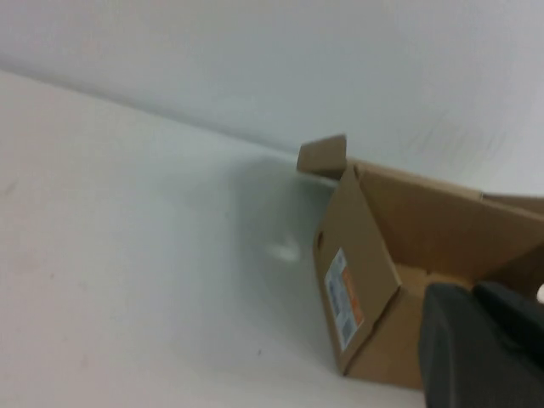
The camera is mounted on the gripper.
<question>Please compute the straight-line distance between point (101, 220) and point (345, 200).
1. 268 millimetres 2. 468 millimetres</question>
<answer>1. 268 millimetres</answer>
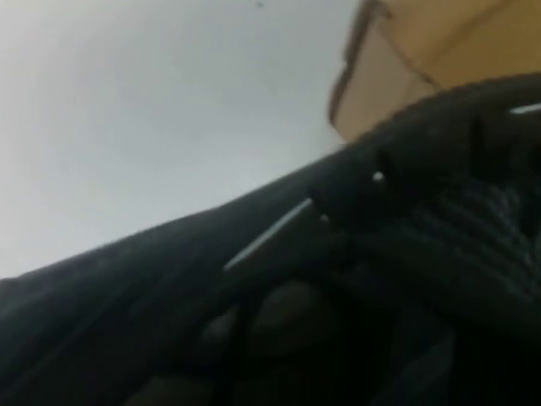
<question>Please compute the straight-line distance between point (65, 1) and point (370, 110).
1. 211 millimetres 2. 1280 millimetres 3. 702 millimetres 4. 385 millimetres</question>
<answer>1. 211 millimetres</answer>
